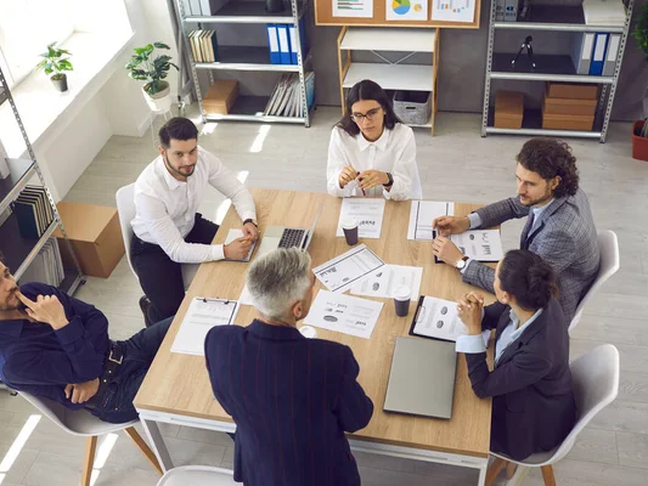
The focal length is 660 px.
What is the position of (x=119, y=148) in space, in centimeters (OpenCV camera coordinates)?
(-154, -71, 499)

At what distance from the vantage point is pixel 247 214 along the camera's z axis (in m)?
2.97

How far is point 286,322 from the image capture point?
193cm

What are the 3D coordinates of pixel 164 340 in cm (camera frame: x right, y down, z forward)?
(-59, 36, 247)

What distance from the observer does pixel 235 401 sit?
195cm

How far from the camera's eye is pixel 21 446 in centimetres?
311

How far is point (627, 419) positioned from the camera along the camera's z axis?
3.00 m

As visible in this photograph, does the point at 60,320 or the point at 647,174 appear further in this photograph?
the point at 647,174

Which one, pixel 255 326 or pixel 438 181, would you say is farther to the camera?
pixel 438 181

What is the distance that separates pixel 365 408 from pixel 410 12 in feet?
10.4

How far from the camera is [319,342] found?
6.26 feet

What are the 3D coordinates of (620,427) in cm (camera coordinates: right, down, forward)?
(132, 82, 297)

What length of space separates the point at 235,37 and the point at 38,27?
1.40 meters

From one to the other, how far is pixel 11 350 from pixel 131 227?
0.93 meters

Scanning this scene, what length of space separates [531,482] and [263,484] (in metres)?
1.31

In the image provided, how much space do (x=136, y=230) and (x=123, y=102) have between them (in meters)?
2.22

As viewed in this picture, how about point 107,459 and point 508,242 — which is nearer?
point 107,459

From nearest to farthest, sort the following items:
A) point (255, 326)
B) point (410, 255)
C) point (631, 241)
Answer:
point (255, 326)
point (410, 255)
point (631, 241)

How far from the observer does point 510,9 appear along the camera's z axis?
4.28 meters

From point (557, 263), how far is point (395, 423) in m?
0.89

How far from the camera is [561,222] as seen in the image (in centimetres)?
247

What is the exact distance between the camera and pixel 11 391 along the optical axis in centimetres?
337

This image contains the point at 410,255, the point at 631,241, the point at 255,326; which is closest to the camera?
the point at 255,326
